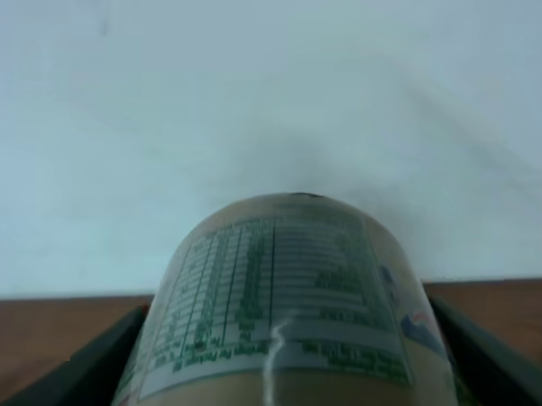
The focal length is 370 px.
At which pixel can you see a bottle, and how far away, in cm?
(281,299), 6.6 cm

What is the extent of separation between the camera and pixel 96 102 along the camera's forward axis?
0.242 m

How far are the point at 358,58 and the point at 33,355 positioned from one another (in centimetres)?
42.9

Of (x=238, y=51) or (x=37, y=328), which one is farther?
(x=37, y=328)

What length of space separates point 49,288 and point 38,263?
0.045m

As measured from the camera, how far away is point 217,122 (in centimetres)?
25.2

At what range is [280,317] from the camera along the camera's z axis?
63 mm

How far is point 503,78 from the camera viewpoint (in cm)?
22.9

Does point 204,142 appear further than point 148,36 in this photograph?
Yes

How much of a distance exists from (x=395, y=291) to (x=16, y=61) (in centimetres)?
25.5

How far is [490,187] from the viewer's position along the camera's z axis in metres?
0.294

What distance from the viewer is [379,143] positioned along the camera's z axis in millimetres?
264

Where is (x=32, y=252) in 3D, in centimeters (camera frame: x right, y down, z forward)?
(-22.6, 4.7, 35.3)

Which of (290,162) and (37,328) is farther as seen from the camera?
(37,328)

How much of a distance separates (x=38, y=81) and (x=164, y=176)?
0.100 m

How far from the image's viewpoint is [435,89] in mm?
235

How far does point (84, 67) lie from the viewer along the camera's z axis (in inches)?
8.90

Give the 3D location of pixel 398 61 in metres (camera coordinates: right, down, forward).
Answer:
(0.079, -0.087, 0.222)
